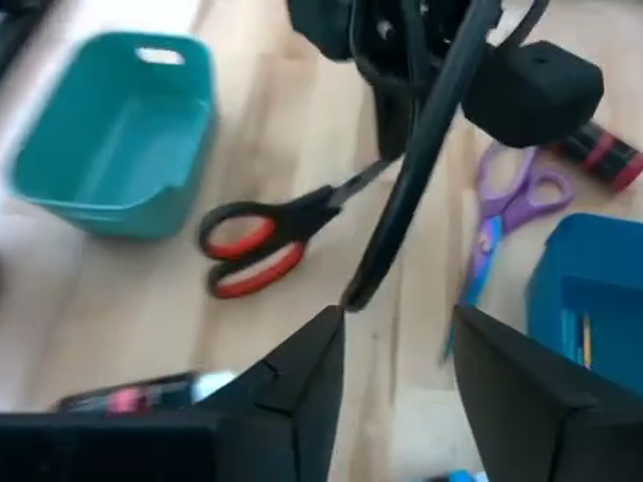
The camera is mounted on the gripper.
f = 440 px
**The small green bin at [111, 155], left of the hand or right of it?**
left

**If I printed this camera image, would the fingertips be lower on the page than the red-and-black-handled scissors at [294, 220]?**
yes

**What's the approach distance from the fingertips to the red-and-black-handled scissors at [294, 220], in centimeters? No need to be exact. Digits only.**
18

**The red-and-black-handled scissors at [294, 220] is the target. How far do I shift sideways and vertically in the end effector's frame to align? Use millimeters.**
left: 55; down: 27

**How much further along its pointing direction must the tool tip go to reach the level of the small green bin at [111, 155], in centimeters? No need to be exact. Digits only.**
25

